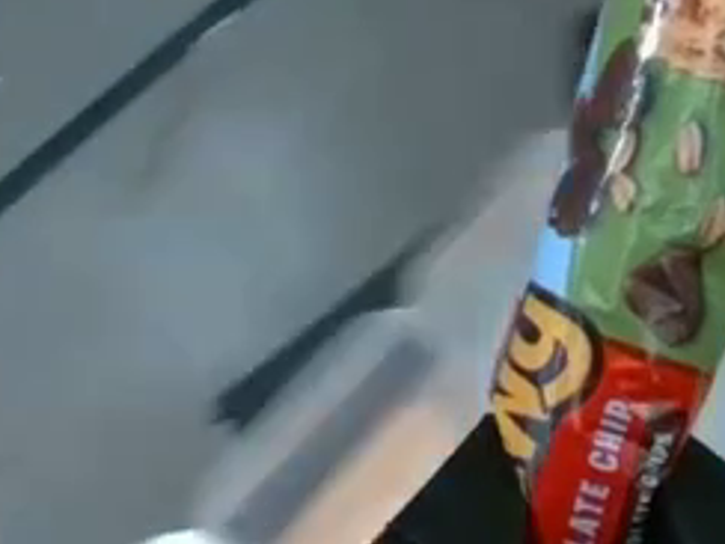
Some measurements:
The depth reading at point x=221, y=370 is 5.2 feet.
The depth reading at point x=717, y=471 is 0.3 feet.
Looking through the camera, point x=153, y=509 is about 4.8 feet away.
